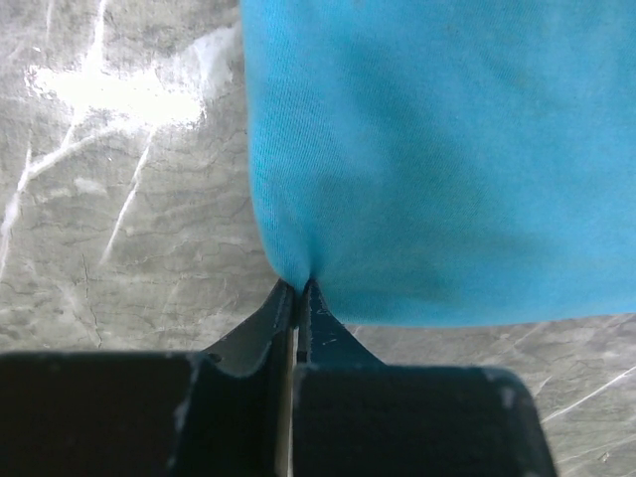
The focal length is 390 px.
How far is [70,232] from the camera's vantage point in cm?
13.0

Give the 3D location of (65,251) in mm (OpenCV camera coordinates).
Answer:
(-87, 4, 134)

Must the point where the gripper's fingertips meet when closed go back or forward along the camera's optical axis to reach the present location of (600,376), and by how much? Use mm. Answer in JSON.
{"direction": "forward", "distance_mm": 61}

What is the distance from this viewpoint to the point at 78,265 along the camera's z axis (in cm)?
13.7

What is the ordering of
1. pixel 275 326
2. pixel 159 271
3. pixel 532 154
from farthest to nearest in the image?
pixel 159 271, pixel 532 154, pixel 275 326

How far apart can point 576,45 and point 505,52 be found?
19 mm

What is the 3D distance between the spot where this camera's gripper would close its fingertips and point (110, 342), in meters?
0.084

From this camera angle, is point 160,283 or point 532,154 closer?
point 532,154

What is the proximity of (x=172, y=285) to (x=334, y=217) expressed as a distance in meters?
0.067

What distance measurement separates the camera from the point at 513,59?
102 millimetres

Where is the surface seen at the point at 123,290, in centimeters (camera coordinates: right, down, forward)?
(-7.3, 1.9, 14.5)

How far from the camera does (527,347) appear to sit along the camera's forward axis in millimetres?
189

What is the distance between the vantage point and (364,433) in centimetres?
3.0

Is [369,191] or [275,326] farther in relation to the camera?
[369,191]

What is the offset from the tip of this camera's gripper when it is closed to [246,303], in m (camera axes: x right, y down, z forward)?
(-0.022, 0.007, 0.006)

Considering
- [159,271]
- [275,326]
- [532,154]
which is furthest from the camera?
[159,271]

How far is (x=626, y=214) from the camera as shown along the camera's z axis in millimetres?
132

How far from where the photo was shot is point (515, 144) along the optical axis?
117 mm

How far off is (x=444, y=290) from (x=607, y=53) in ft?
0.288

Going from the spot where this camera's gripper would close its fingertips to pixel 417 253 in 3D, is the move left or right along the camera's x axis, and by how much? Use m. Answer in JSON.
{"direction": "right", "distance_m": 0.042}

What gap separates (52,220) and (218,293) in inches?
2.39

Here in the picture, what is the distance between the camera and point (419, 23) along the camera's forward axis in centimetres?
9.7

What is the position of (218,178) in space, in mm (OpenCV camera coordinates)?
(-31, -20, 124)

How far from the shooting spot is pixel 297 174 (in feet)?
0.393

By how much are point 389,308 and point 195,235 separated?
78 millimetres

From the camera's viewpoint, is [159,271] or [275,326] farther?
[159,271]
